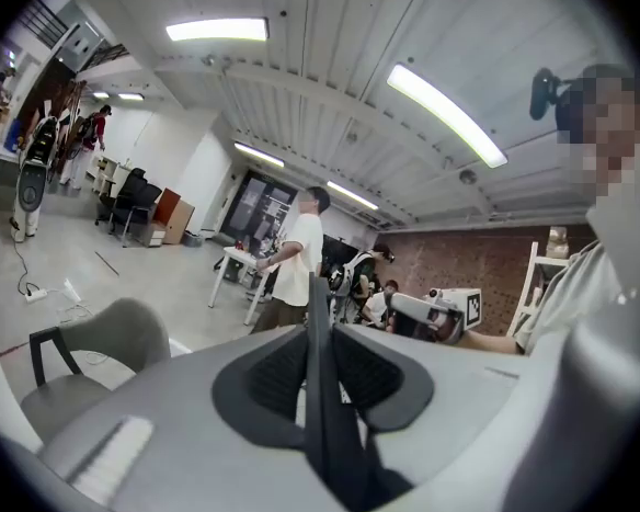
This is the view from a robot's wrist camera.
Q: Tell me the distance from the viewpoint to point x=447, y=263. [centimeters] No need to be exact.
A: It's about 247 cm away.
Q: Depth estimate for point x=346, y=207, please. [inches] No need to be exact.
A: It's 177 in away.
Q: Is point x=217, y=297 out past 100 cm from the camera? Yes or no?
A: Yes.
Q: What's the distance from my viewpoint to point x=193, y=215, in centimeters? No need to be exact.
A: Roughly 323 cm.
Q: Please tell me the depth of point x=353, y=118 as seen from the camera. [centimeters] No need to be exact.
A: 173 cm, roughly.
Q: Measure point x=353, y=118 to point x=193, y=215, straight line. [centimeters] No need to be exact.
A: Somewhere around 385 cm.
